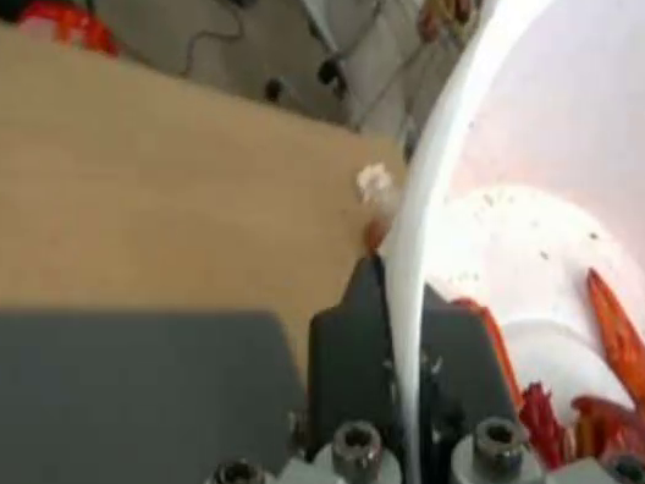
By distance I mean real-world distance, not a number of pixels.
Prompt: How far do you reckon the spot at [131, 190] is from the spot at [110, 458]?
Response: The segment joining the spot at [131, 190] and the spot at [110, 458] has a length of 22.8 cm.

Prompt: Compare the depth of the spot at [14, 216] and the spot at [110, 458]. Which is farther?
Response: From the camera's viewpoint, the farther of the spot at [14, 216] and the spot at [110, 458] is the spot at [14, 216].

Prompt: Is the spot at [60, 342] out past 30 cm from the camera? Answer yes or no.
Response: Yes.

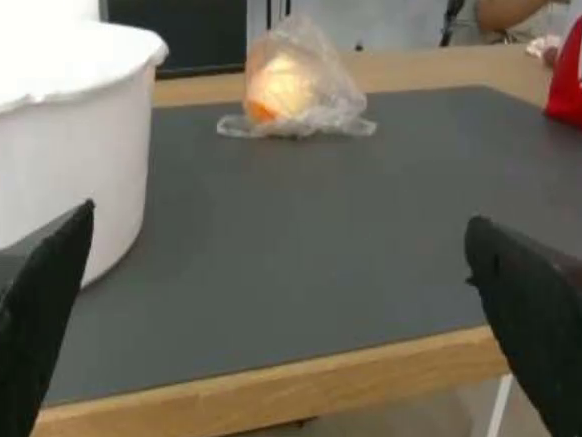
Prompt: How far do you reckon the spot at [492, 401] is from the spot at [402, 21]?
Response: The segment joining the spot at [492, 401] and the spot at [402, 21] has a length of 256.2 cm.

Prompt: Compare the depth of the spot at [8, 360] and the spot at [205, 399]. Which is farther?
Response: From the camera's viewpoint, the farther of the spot at [8, 360] and the spot at [205, 399] is the spot at [205, 399].

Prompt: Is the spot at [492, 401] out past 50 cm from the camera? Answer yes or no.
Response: Yes.

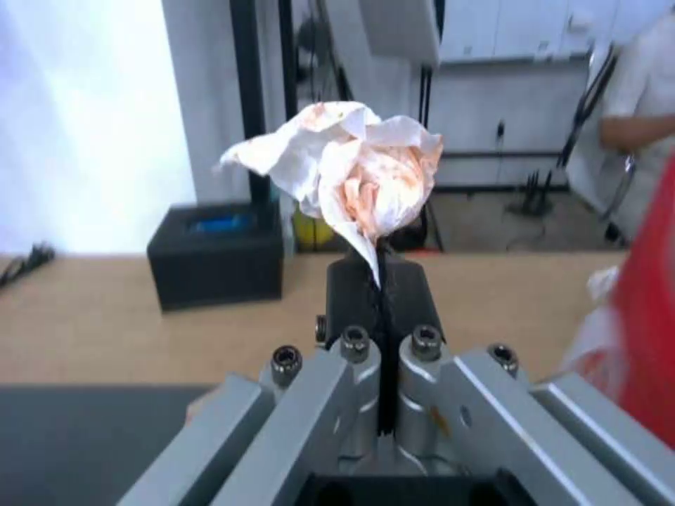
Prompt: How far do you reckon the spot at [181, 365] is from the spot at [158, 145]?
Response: The segment joining the spot at [181, 365] and the spot at [158, 145] has a length of 31.8 cm.

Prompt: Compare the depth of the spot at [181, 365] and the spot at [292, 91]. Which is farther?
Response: From the camera's viewpoint, the farther of the spot at [181, 365] and the spot at [292, 91] is the spot at [292, 91].

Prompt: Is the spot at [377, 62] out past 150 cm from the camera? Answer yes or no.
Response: Yes.

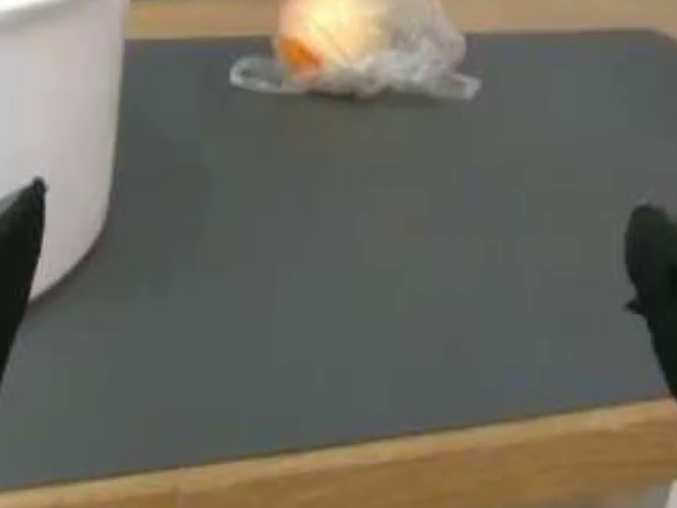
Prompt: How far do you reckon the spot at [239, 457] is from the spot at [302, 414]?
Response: The segment joining the spot at [239, 457] and the spot at [302, 414] has a length of 2.7 cm.

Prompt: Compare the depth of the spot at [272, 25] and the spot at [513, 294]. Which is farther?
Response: From the camera's viewpoint, the farther of the spot at [272, 25] and the spot at [513, 294] is the spot at [272, 25].

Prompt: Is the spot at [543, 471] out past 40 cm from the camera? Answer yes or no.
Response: No.

